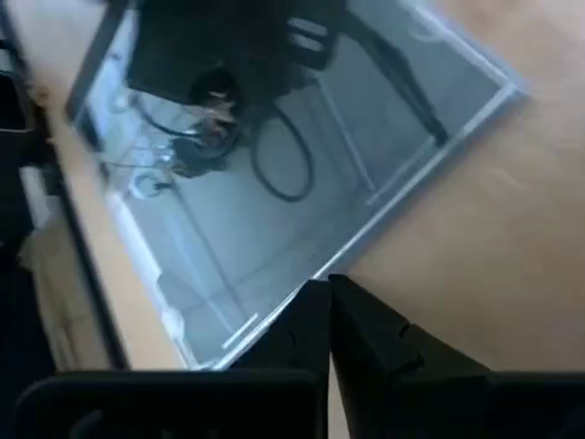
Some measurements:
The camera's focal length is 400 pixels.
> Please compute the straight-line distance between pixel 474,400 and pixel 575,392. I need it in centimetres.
0.9 centimetres
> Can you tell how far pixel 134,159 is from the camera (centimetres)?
17.1 centimetres
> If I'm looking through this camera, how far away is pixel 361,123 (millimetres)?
111 millimetres
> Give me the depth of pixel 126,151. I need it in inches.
6.9 inches
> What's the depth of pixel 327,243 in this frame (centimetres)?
11.7 centimetres
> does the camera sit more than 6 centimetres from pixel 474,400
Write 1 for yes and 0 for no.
0
